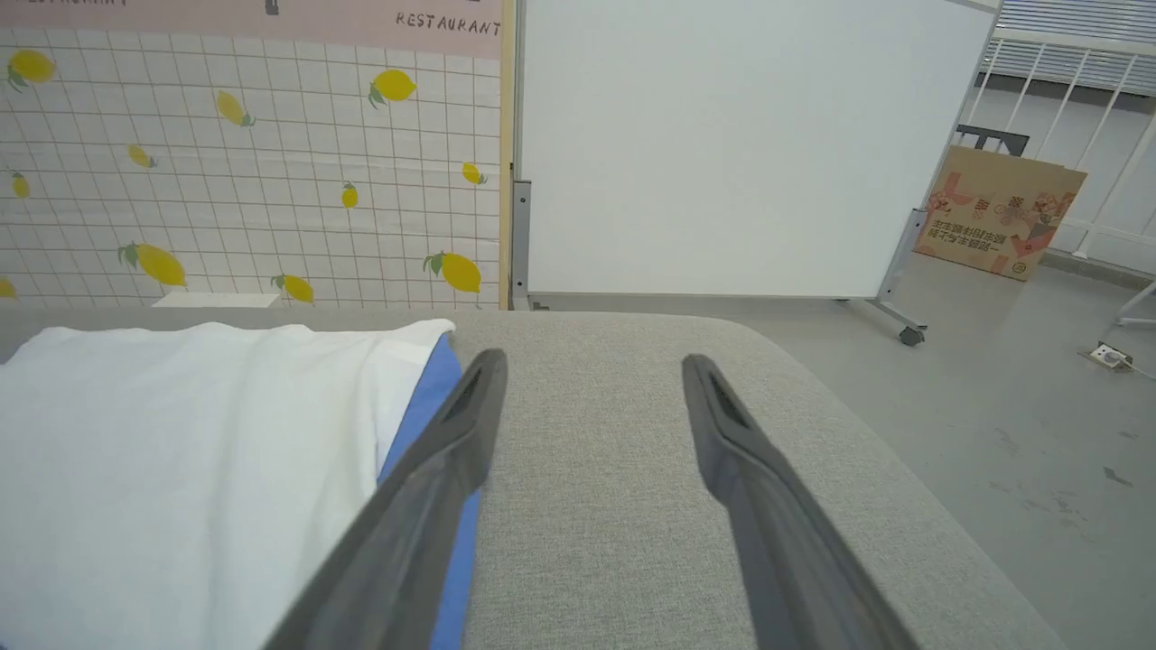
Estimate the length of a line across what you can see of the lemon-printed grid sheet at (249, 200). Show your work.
Real size ~ 47.6 cm
Edge pixels: (249, 291), (250, 39)
Size in pixels = sqrt((250 - 249)**2 + (291 - 39)**2) = 252 px
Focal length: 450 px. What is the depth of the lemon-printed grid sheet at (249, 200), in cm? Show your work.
Distance from the camera = focal length * real size / size in pixels = 450 * 47.6 / 252 = 85.0 cm
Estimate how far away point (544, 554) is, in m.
0.230
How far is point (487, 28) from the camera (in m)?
0.764
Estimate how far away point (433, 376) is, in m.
0.328
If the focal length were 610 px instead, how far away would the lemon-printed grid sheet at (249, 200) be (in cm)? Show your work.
Distance from the camera = focal length * real size / size in pixels = 610 * 47.6 / 252 = 115.2 cm
